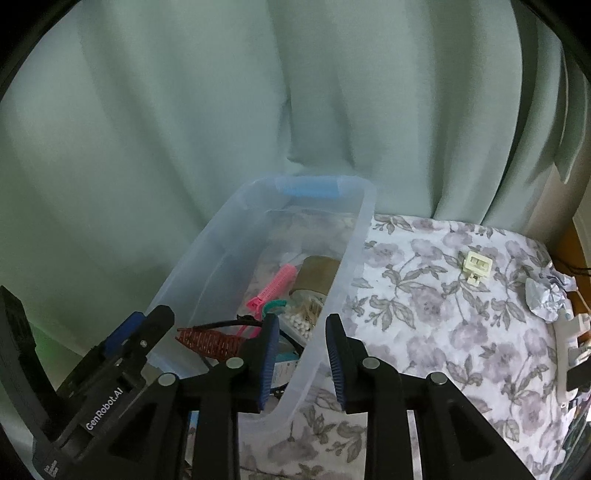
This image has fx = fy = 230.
<question>Say whether pixel (x=285, y=98) sits closer to the lens than the container seen at (x=354, y=254) does.</question>
<answer>Nope.</answer>
<question>Tell me the distance between the camera and pixel (x=252, y=134).</question>
<answer>About 13.0 inches.</answer>
<question>Distance of the cream clip seen at (x=476, y=268) from the lens?</question>
<answer>About 11.4 inches.</answer>
<question>Depth estimate for pixel (x=297, y=192), please.</question>
<answer>About 12.9 inches.</answer>
<question>What's the camera's distance to the floral cloth seen at (x=424, y=332)?</question>
<answer>About 11.1 inches.</answer>
<question>is the camera less than 20 inches away from pixel (x=423, y=312)</question>
<answer>Yep.</answer>
